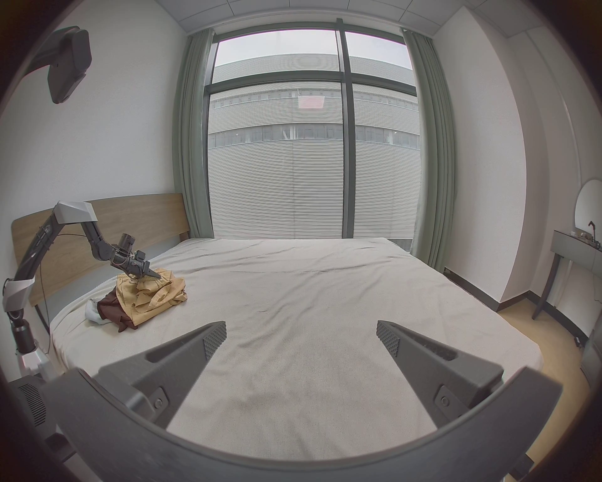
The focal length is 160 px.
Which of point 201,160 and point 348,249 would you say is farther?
point 201,160

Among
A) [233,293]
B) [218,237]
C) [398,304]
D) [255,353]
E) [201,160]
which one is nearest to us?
[255,353]

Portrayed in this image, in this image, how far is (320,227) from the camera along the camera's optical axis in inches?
63.33

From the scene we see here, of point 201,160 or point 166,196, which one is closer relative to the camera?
point 166,196

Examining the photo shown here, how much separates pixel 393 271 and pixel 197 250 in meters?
1.360

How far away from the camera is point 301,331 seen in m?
0.442

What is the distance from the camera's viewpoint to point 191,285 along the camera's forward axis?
0.670 metres

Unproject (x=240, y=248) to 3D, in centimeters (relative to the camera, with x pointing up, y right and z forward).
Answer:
(-5.4, -45.9, 121.0)

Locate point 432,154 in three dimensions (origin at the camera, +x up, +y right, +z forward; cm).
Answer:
(81.9, 124.2, 114.8)

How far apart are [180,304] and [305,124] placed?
1.696 meters

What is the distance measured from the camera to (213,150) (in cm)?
142.1

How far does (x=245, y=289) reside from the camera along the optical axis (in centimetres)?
66.8

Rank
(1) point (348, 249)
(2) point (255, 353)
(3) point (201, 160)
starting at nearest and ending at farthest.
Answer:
1. (2) point (255, 353)
2. (1) point (348, 249)
3. (3) point (201, 160)

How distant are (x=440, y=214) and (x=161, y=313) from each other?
211.2cm

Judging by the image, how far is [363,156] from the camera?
1.332 meters

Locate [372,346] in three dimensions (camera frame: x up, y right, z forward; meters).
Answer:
(-0.278, 0.191, 0.362)

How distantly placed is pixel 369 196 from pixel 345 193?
0.757 feet

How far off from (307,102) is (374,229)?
4.687 ft

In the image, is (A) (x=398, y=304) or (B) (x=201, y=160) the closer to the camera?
(A) (x=398, y=304)

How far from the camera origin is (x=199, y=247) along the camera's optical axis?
3.996 feet

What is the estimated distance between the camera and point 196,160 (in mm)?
1262

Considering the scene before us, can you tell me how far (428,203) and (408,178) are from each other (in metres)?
0.311

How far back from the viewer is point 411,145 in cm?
126.9
